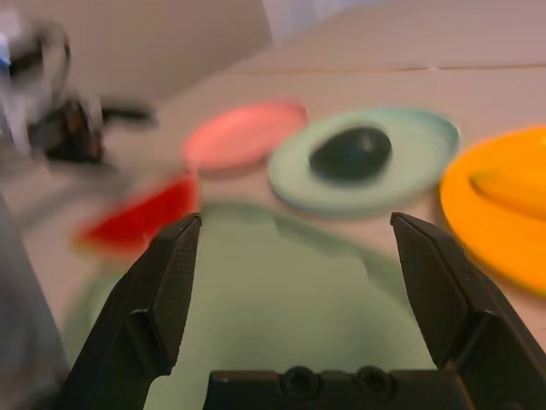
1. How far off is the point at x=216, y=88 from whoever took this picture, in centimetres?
79.7 centimetres
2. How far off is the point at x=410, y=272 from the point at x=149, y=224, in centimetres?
27.7 centimetres
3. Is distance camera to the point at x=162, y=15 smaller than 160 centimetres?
Yep
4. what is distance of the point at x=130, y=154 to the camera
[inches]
23.8 inches
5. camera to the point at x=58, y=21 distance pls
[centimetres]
92.9 centimetres
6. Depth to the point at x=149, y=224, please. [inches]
13.2 inches
